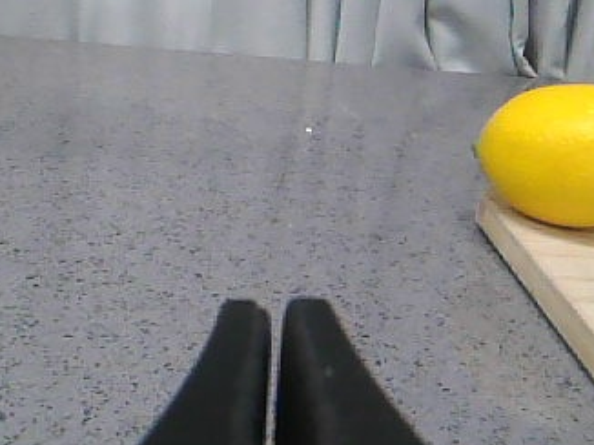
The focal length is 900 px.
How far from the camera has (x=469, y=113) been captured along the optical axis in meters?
0.674

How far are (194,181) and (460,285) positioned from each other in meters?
0.161

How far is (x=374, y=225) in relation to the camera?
46.1 cm

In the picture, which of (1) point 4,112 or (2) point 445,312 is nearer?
(2) point 445,312

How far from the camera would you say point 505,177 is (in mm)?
422

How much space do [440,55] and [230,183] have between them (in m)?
0.377

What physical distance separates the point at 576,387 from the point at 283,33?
50.3cm

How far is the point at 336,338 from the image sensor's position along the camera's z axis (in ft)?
0.346

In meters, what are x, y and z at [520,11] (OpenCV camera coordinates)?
(0.195, -0.183, 0.774)

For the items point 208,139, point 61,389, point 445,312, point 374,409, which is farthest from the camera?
point 208,139

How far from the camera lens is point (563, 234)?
1.387 ft

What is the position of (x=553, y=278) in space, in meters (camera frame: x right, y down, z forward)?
(0.105, 0.022, 0.380)

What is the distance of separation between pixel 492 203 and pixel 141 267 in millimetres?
176

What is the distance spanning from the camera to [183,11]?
76.8 cm

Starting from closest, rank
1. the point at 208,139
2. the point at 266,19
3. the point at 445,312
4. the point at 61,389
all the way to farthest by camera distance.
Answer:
1. the point at 61,389
2. the point at 445,312
3. the point at 208,139
4. the point at 266,19

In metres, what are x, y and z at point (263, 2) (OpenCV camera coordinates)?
(-0.029, -0.190, 0.764)

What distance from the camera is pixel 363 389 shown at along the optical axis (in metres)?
0.094

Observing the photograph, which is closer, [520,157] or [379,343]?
[379,343]

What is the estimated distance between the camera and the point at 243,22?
30.31 inches

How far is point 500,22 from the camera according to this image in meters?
0.777

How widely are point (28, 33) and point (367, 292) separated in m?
0.490

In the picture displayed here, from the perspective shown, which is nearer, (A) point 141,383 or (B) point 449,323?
(A) point 141,383

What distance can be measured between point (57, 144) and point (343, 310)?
0.763 feet
